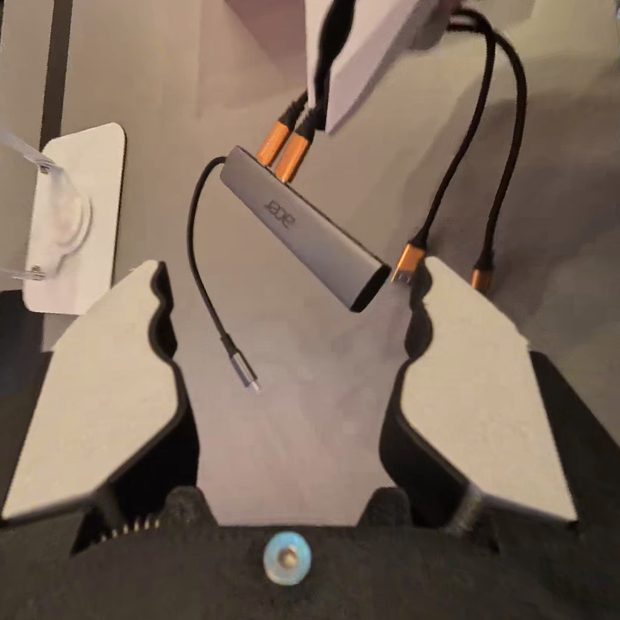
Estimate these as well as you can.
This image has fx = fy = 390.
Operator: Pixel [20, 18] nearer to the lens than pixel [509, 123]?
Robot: No.
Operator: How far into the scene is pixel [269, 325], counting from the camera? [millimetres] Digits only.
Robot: 329
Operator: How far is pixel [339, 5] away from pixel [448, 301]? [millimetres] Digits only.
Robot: 131
